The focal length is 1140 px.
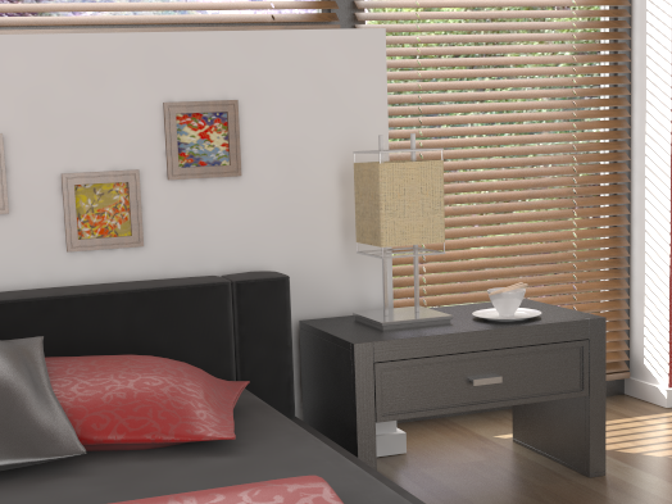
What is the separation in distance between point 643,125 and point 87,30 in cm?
180

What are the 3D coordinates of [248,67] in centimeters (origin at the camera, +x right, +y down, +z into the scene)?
(-23, -49, 303)

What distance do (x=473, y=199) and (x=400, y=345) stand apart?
0.97m

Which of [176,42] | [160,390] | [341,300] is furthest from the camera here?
[341,300]

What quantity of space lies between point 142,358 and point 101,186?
647 mm

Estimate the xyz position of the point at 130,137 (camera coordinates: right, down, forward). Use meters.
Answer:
(-0.53, -0.29, 2.94)

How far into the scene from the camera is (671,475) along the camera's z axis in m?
3.01

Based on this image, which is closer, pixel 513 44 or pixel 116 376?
pixel 116 376

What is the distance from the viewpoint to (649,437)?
3.37 metres

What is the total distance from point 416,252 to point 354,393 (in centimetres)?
47

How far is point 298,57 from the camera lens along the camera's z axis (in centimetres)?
308

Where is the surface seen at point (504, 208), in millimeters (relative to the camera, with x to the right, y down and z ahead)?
(532, -136, 3658)

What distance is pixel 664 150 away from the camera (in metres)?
3.68

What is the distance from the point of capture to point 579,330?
9.67 ft

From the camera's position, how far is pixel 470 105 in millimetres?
3596

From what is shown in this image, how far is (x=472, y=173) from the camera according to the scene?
3619mm

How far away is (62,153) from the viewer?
113 inches

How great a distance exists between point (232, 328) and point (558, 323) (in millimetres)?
829

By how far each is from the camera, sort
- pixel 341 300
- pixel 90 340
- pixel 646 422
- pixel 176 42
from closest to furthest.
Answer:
pixel 90 340 → pixel 176 42 → pixel 341 300 → pixel 646 422

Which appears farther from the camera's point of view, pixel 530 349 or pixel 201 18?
pixel 201 18

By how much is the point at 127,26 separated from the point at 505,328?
1.35 meters

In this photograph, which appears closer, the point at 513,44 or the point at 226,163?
the point at 226,163

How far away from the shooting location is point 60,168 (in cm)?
288
